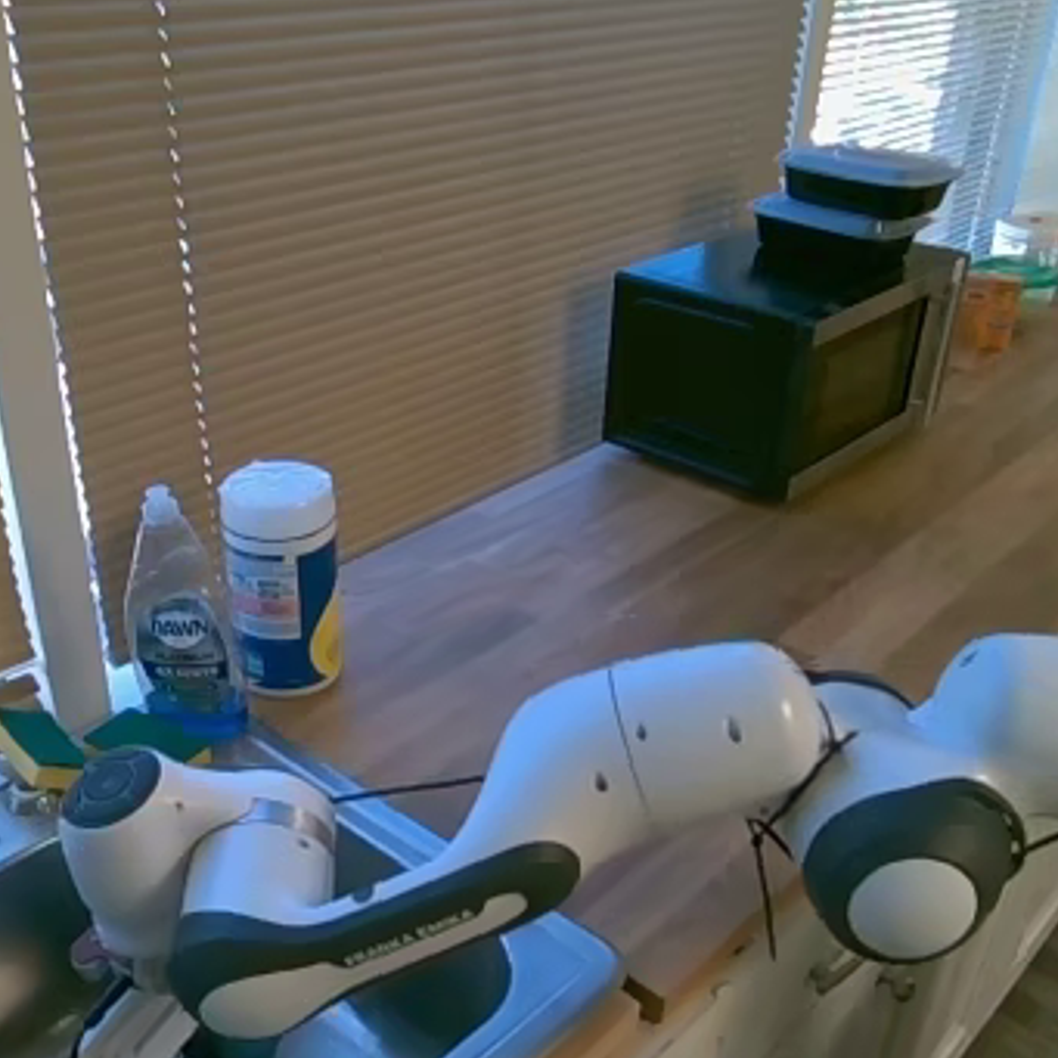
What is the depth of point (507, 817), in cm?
73.1
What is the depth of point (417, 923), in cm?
72.8
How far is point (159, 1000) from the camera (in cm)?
89.7
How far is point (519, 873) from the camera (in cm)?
72.0
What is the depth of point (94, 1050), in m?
0.865
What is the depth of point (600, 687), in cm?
75.3
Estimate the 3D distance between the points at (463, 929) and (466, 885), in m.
0.034
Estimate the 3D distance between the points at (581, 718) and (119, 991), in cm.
38.6
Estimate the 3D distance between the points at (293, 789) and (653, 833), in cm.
23.8
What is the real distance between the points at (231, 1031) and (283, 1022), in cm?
3.2
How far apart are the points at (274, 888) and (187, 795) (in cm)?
8.6
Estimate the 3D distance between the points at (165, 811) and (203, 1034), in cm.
26.9
